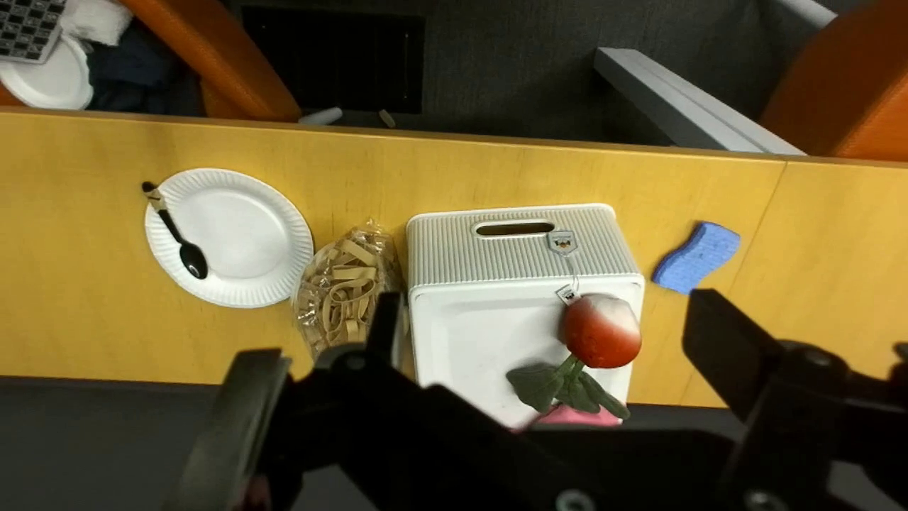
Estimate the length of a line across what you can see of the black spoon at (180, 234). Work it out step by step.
Real size ≈ 14.8 cm
Edges: (151, 182), (204, 278)
Size in the image = √((204 − 151)² + (278 − 182)²) = 110 px
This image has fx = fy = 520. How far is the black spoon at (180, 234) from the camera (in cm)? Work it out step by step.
Distance from the camera = focal length × real size / size in the image = 520 × 14.8 / 110 = 70.0 cm
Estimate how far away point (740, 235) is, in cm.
73.0
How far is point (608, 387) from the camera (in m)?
0.670
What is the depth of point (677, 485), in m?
0.079
